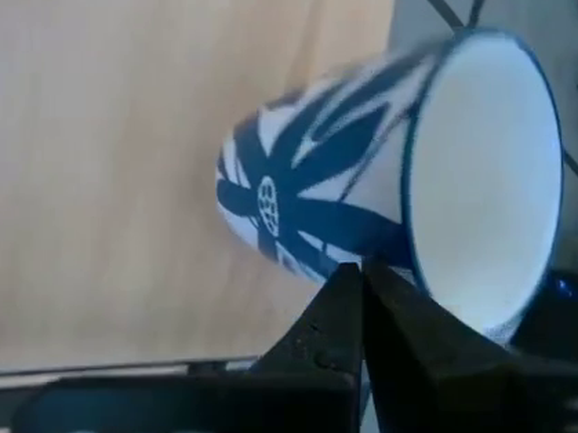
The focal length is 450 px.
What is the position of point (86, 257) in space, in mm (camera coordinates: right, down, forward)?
(-70, 14, 156)

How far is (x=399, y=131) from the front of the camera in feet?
0.34

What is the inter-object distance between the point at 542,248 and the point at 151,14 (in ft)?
0.53

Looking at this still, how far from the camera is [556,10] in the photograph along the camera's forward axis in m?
2.31

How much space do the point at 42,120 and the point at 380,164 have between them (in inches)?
4.37

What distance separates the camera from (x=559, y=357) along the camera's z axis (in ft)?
7.19

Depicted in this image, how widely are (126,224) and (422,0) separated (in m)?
1.83

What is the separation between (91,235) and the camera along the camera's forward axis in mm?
156

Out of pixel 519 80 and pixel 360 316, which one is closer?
pixel 360 316

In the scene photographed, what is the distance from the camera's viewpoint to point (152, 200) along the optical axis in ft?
0.55

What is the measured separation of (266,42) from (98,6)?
69mm

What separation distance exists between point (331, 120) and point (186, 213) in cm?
8.1

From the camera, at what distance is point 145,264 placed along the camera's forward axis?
0.551ft

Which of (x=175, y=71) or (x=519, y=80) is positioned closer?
(x=519, y=80)

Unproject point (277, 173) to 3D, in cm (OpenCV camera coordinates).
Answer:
(-0.3, -1.3, 13.5)

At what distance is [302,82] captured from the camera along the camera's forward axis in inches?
8.20

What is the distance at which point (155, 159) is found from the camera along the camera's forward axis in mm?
169

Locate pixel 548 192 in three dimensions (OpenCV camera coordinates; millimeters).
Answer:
(84, -8, 140)

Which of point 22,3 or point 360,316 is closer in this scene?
point 360,316

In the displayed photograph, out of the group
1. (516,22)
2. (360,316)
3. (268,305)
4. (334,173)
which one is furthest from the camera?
(516,22)

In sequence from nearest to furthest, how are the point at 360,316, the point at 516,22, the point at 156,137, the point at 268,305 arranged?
1. the point at 360,316
2. the point at 156,137
3. the point at 268,305
4. the point at 516,22

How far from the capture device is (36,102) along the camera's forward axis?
14.5 centimetres

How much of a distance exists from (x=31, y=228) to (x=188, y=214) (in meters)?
0.05
